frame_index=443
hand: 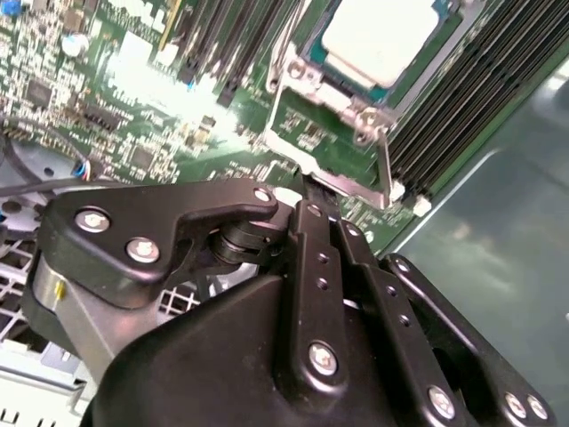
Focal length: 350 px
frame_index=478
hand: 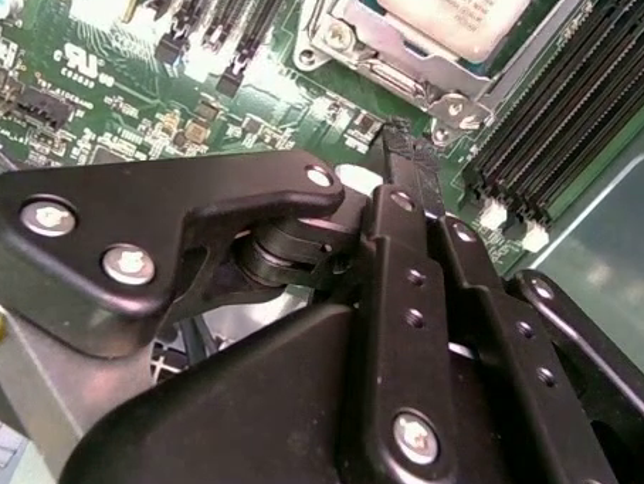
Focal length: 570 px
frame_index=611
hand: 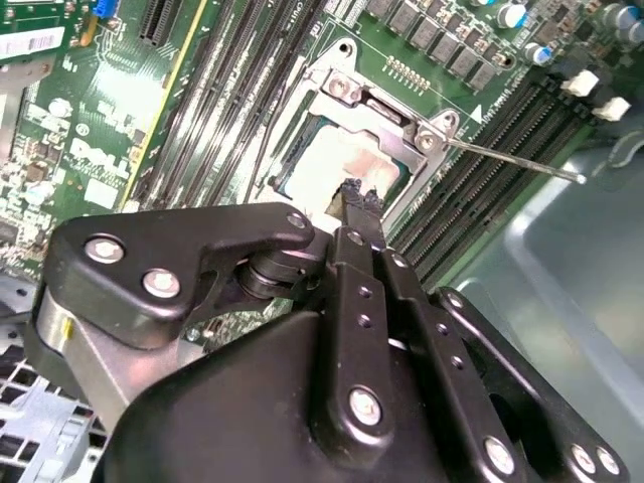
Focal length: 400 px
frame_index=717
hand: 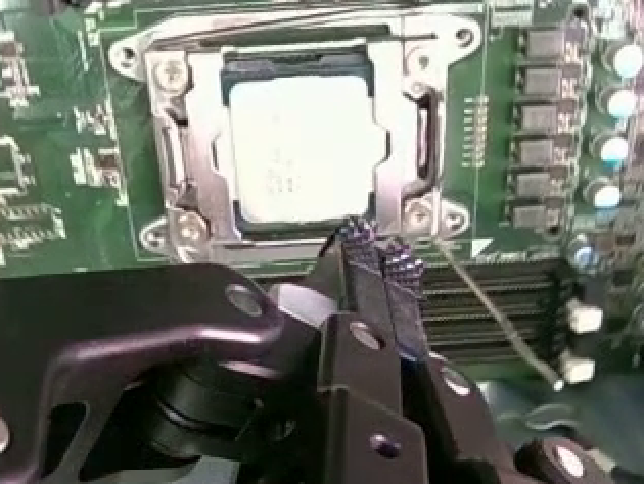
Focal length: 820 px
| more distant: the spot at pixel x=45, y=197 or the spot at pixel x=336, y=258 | The spot at pixel x=45, y=197 |
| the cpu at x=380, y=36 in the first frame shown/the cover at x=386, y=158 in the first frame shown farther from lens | The cover |
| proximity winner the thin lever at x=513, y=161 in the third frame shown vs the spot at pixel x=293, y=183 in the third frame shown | The thin lever at x=513, y=161 in the third frame shown |
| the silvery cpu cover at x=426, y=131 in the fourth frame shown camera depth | 242mm |
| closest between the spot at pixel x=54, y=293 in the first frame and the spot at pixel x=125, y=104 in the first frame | The spot at pixel x=54, y=293 in the first frame |
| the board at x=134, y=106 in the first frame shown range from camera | 185mm |
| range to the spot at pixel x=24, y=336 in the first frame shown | 176mm |
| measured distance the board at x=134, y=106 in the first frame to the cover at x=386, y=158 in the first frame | 138mm |
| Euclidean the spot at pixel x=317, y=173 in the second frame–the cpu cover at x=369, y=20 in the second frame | 79mm |
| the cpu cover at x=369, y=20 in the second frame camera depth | 172mm |
